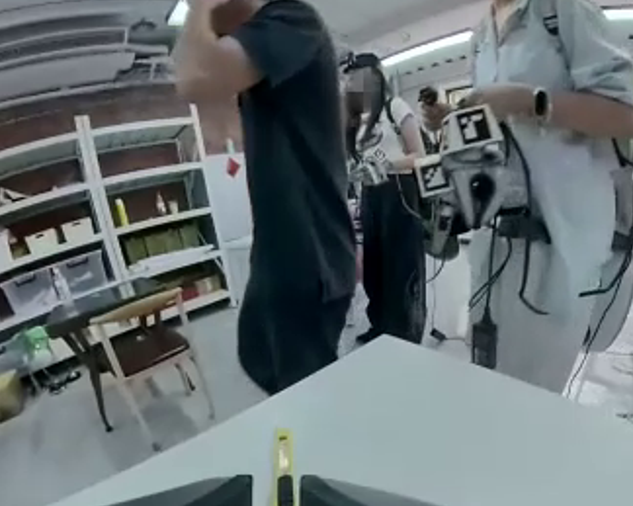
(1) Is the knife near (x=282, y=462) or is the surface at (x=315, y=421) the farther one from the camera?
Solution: the surface at (x=315, y=421)
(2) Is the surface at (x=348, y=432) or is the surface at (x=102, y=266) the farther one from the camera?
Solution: the surface at (x=102, y=266)
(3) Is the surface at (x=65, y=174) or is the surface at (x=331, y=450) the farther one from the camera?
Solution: the surface at (x=65, y=174)
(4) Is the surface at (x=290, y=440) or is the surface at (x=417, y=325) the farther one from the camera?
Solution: the surface at (x=417, y=325)
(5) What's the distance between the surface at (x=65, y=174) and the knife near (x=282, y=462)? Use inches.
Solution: ~135.4 inches
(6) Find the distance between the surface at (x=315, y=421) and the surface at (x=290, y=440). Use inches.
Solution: ~1.2 inches
